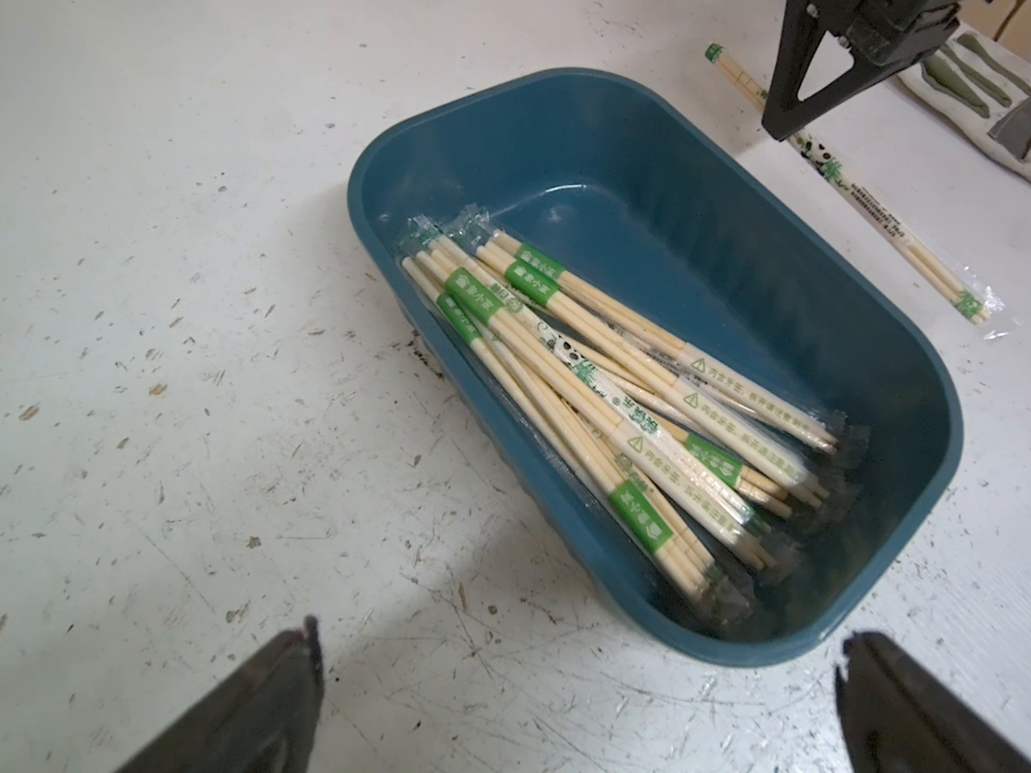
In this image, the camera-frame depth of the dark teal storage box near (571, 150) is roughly 32.9 cm.
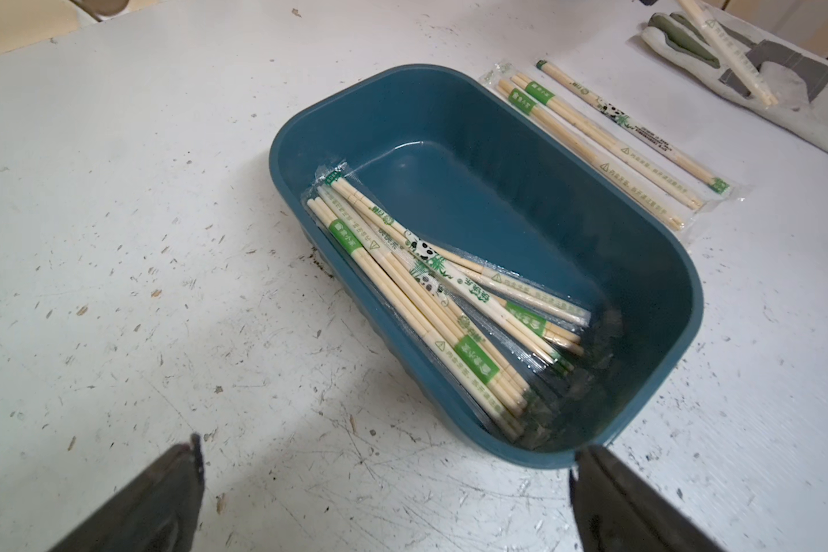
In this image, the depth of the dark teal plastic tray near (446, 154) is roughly 33.0 cm.
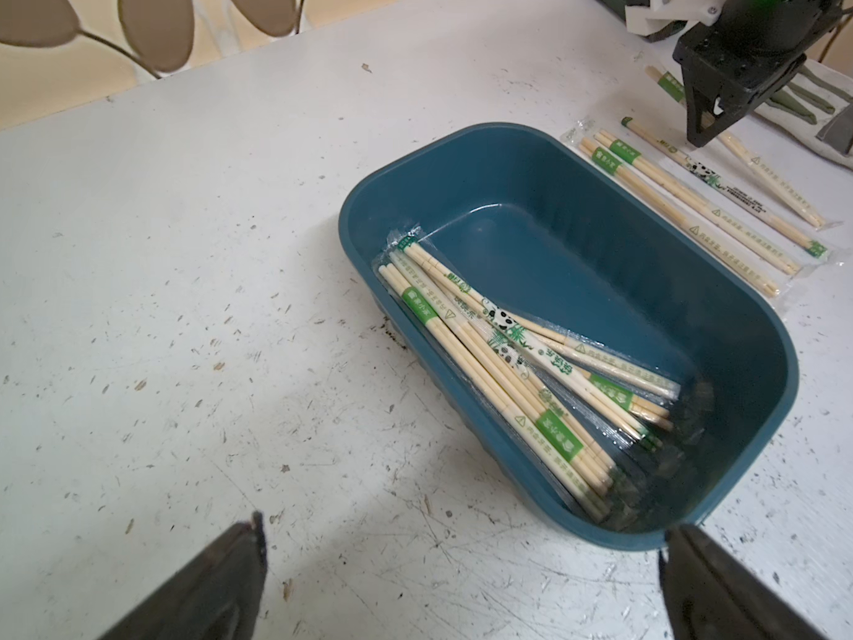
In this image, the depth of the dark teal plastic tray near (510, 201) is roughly 33.7 cm.
